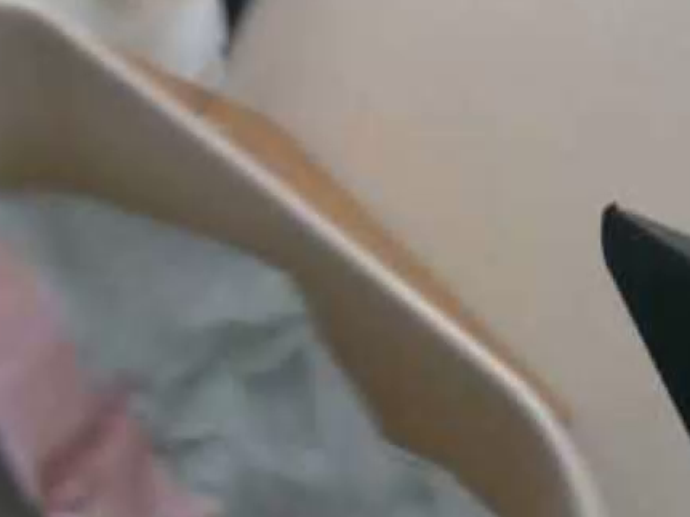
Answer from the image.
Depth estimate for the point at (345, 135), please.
The range from the camera to the point at (345, 135) is 85.9 cm.
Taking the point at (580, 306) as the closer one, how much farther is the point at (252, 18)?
Behind the point at (580, 306), at a greater camera distance, sits the point at (252, 18), by 18.5 cm.
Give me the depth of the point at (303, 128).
Along the camera's viewing axis, the point at (303, 128) is 88.1 cm out.
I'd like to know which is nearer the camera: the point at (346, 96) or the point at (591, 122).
In the comparison between the point at (346, 96) and the point at (591, 122), the closer to the camera is the point at (591, 122).
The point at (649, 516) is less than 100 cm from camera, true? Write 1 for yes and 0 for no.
1
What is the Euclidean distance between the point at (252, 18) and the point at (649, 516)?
As the crow flies, the point at (252, 18) to the point at (649, 516) is 56.8 cm.
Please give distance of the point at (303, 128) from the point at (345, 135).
The direct distance between the point at (303, 128) and the point at (345, 135) works out to 5.2 cm.
